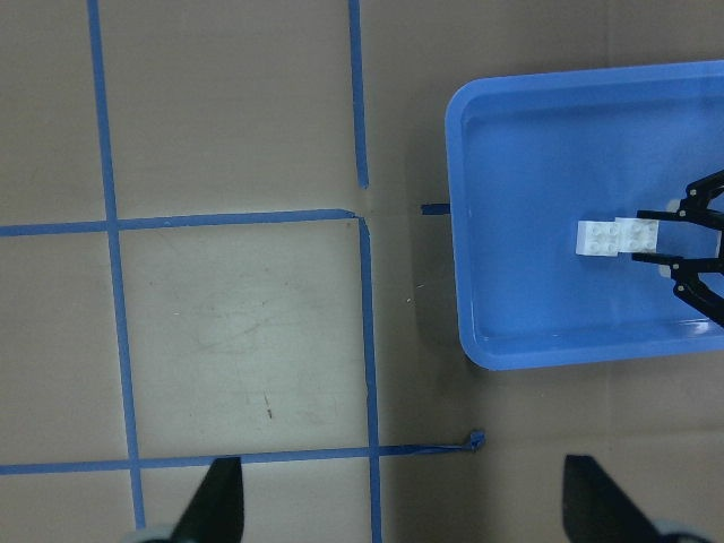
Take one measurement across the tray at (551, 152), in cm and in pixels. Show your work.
Actual size ~ 26.7 cm
Edge pixels: (582, 71), (602, 360)
Size in pixels = sqrt((602 - 582)**2 + (360 - 71)**2) = 290 px
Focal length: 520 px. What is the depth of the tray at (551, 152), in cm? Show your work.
Depth = focal length * actual size / size in pixels = 520 * 26.7 / 290 = 47.9 cm
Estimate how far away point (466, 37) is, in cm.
49.2
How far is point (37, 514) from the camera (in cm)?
52.8
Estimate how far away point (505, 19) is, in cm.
49.1
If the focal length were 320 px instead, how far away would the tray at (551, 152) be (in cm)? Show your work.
Depth = focal length * actual size / size in pixels = 320 * 26.7 / 290 = 29.5 cm
